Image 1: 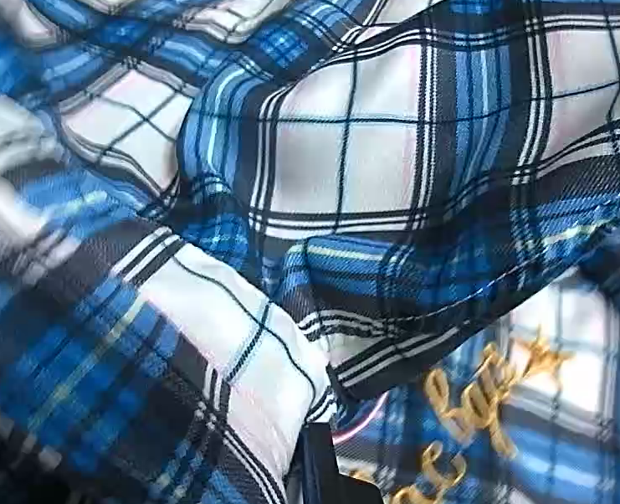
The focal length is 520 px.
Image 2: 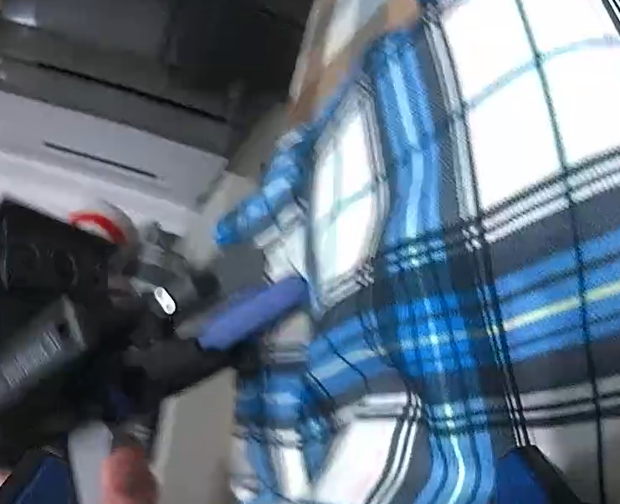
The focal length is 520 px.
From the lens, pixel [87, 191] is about 3.123m away.
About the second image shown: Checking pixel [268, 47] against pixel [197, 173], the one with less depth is pixel [268, 47].
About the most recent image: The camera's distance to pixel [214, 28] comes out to 1.859m.
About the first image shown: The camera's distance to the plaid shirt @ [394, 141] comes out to 0.150m.
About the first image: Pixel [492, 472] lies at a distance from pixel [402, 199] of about 0.087m.
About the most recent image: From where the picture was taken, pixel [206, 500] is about 0.417m away.
